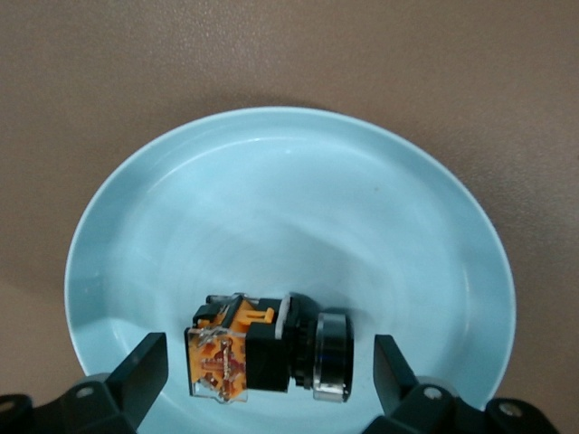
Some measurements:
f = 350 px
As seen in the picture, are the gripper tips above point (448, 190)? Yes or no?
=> No
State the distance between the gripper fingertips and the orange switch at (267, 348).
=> 3.2 cm
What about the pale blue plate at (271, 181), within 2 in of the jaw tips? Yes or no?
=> No
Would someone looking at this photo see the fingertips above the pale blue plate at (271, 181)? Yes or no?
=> No
